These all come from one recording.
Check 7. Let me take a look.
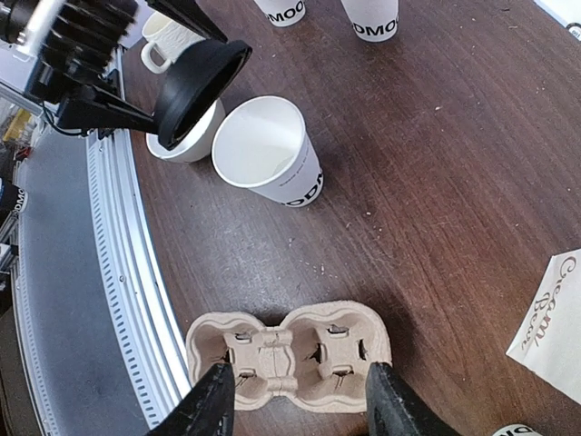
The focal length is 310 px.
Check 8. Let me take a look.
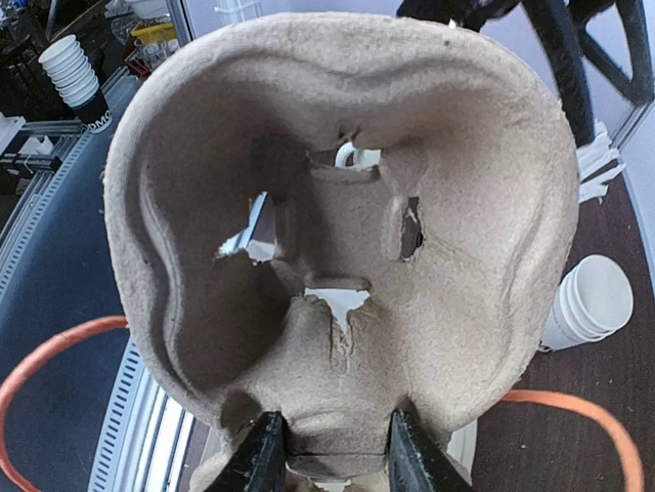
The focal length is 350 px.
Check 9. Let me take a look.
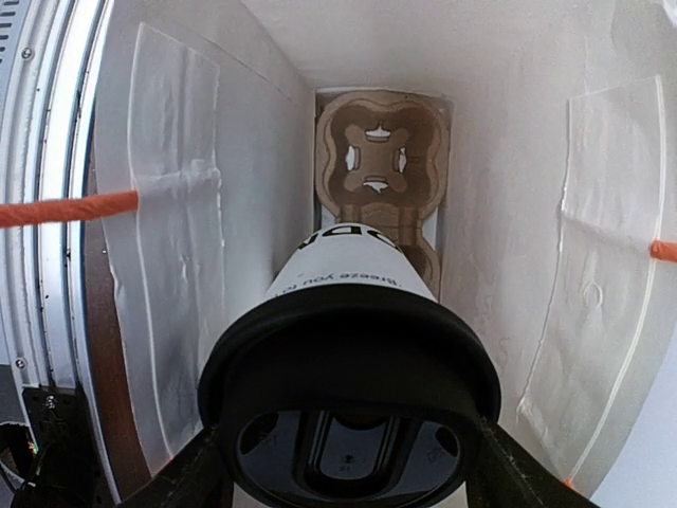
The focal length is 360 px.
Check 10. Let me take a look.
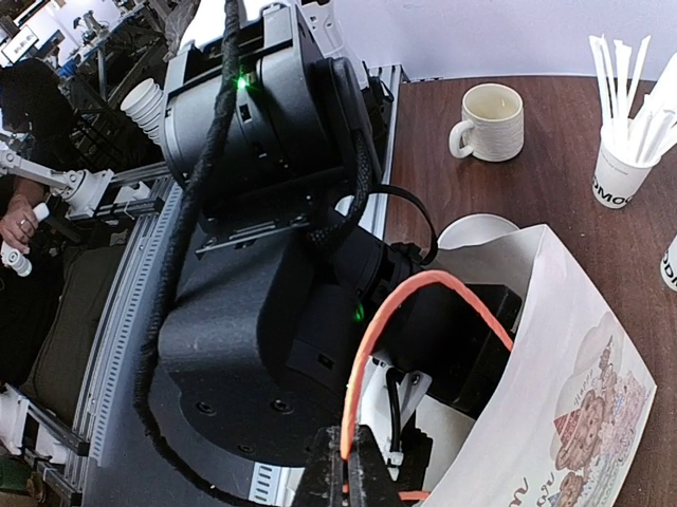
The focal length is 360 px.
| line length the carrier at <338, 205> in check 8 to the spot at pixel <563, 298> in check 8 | 13.4 inches |
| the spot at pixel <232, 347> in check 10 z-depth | 3.1 inches |
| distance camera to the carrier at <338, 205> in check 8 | 3.9 inches |
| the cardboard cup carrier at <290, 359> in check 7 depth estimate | 10.5 inches |
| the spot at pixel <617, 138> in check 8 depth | 23.6 inches |
